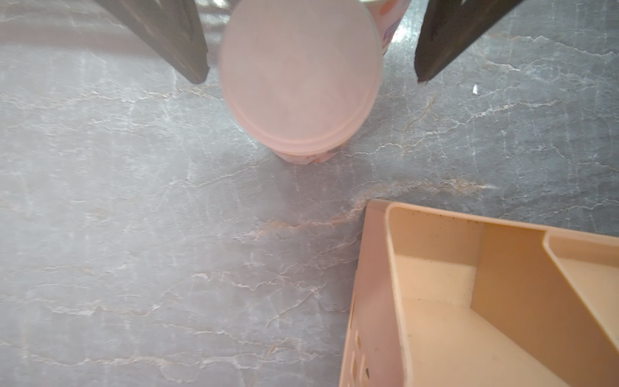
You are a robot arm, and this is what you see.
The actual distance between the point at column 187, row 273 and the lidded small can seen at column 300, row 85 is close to 6.1 inches.
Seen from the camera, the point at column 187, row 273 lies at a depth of 6.5 inches.
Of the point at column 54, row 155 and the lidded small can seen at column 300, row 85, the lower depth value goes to the lidded small can seen at column 300, row 85.
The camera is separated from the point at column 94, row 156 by 6.4 inches.
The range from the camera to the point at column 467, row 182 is 6.2 inches.
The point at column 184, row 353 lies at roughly 6.6 inches from the camera.
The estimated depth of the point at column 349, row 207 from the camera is 6.3 inches.
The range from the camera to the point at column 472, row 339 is 4.5 inches.
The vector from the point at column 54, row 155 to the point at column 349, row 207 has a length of 8.9 inches.
